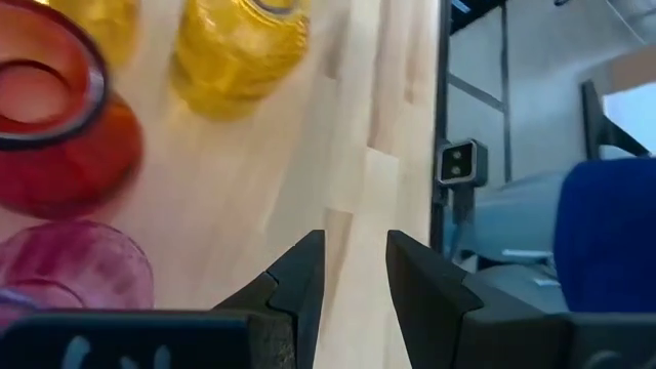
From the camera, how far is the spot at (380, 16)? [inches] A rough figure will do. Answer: 15 in or so.
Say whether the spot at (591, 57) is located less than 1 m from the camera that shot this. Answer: no
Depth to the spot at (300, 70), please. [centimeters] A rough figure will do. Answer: Roughly 31 cm.
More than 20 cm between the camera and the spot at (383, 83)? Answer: yes
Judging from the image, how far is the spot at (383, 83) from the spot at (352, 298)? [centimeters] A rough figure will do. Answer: 23 cm or so.
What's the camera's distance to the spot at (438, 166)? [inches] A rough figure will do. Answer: It's about 15 in away.
